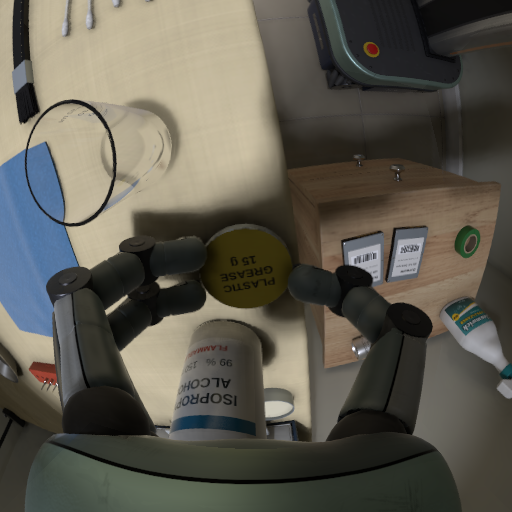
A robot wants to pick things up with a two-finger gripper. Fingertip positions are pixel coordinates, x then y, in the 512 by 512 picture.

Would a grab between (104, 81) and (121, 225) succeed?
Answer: Yes

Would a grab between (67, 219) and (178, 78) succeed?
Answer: Yes

